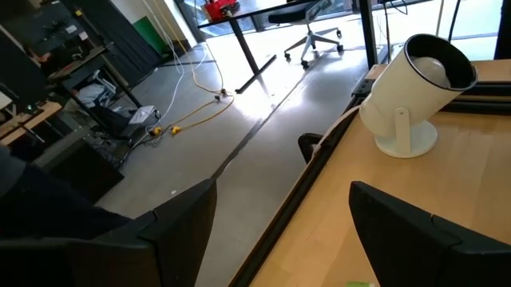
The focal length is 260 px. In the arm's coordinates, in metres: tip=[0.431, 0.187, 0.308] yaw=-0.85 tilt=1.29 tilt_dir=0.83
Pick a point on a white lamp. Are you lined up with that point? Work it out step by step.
White lamp: at (415, 92)
Going straight down, the gripper lands: below the image
Gap right in the image ≈ 0.172 m
Gap up in the image ≈ 0.262 m
Image right, in the arm's axes = (cos(yaw), sin(yaw)) = (cos(-0.85), sin(-0.85)) = (0.660, -0.751)
Image up, in the arm's axes = (-sin(yaw), cos(yaw)) = (0.751, 0.660)
Move = gap right × image right + gap up × image up = 0.172 × (0.660, -0.751) + 0.262 × (0.751, 0.660) = (0.310, 0.044) m
Target = tip + move = (0.431, 0.187) + (0.310, 0.044) = (0.741, 0.231) m
Length of the move = √(0.310² + 0.044²) = 0.313 m
Lined up (within 0.02 m)? 0.313 ≥ 0.02, so no
